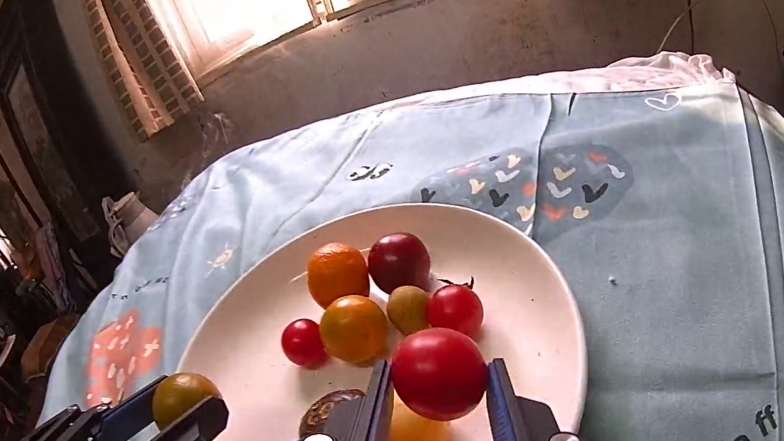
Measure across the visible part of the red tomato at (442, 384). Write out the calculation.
True size ≈ 2.9 cm
Edges: (423, 330), (454, 418)
Size in pixels = √((454 - 423)² + (418 - 330)²) = 93 px
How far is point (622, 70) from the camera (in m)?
0.42
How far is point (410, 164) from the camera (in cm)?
38.1
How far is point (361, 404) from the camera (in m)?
0.10
